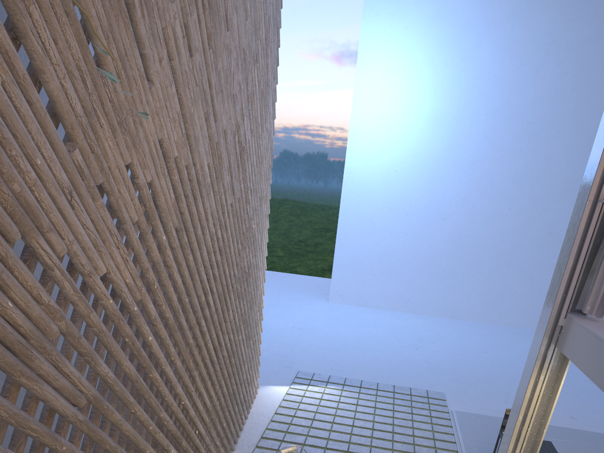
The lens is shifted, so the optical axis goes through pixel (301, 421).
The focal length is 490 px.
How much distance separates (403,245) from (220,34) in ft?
21.5

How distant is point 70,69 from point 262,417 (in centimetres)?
329

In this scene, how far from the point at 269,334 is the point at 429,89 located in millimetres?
4421

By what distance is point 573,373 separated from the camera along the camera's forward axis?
20.4 feet

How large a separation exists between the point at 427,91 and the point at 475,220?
6.49 feet

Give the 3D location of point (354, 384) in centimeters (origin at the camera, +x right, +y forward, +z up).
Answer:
(55, 509, 39)

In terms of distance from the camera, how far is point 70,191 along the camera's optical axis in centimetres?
100

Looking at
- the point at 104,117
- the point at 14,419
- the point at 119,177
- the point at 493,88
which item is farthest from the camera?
the point at 493,88

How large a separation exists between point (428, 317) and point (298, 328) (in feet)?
8.89

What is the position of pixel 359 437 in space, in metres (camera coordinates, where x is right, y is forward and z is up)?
(0.47, 3.99, -0.13)

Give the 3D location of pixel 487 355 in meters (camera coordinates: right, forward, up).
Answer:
(2.50, 6.55, 0.89)

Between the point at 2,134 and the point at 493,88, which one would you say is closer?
the point at 2,134

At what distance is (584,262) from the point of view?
2.19 metres

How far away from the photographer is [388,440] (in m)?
4.02

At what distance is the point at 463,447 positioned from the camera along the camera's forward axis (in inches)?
158

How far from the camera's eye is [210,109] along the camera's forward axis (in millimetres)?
1953

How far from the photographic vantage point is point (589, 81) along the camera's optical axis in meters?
6.76

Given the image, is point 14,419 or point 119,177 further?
point 119,177

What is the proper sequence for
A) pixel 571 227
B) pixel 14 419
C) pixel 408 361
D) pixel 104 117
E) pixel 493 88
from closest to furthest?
pixel 14 419, pixel 104 117, pixel 571 227, pixel 408 361, pixel 493 88

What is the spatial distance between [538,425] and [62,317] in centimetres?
240

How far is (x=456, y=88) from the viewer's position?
7067 millimetres

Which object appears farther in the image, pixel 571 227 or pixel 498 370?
pixel 498 370

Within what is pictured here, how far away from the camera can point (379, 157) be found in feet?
24.9
